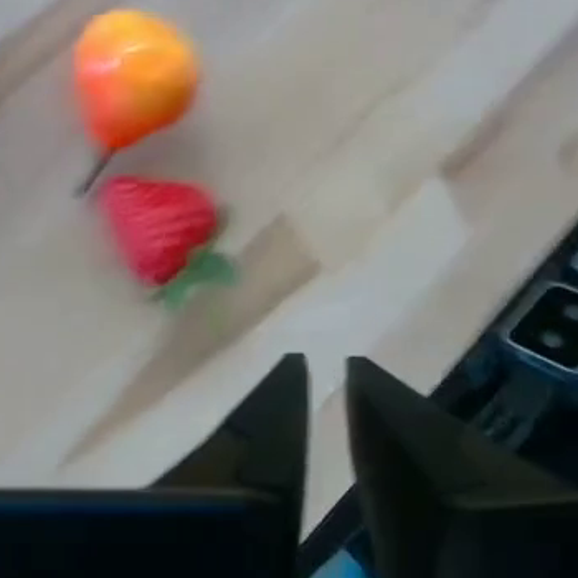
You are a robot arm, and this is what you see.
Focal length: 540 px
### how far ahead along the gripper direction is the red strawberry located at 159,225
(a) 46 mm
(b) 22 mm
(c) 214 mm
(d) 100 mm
a

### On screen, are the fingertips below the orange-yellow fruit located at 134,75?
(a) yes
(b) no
a

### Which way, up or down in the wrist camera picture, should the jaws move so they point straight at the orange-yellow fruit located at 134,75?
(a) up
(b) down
a

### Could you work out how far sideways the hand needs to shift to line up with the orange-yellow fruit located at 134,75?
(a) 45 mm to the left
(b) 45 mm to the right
a

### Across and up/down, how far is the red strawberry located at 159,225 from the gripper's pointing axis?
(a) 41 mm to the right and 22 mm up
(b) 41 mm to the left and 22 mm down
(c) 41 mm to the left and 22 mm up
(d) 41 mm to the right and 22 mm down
c

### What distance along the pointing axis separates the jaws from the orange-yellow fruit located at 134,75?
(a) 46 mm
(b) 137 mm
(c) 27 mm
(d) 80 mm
a

